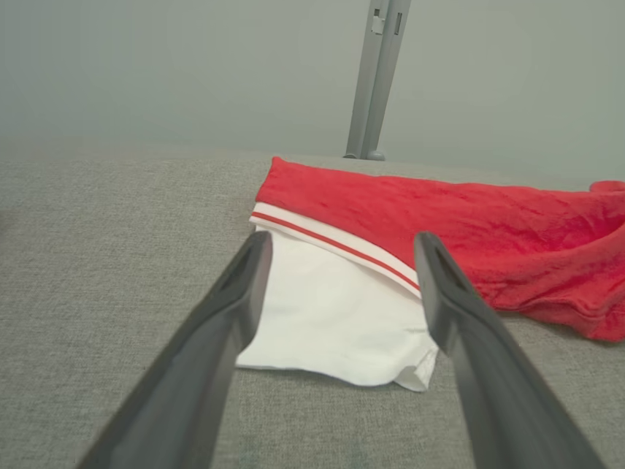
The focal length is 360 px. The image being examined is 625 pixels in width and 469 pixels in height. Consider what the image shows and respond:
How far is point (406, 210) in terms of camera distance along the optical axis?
237 millimetres

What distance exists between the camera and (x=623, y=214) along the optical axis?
0.740 feet

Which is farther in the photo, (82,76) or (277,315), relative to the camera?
(82,76)

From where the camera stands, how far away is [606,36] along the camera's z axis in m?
0.629

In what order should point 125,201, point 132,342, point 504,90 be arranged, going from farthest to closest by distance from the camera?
point 504,90, point 125,201, point 132,342

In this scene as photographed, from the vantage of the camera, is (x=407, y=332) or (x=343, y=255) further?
(x=343, y=255)

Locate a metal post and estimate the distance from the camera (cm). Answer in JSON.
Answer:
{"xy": [377, 60], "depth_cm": 63.8}

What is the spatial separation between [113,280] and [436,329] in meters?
0.207

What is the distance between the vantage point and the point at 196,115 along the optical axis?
67.0 centimetres

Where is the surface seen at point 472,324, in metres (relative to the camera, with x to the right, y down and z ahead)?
(0.033, 0.019, 0.073)

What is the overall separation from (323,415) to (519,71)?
0.754 meters

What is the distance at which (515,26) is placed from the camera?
0.615m

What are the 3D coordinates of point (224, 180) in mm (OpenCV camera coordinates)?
(-81, -50, 335)

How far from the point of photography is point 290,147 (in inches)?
28.27

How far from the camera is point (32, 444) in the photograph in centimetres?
15.4

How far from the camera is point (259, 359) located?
0.188 m

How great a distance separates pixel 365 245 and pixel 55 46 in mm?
654
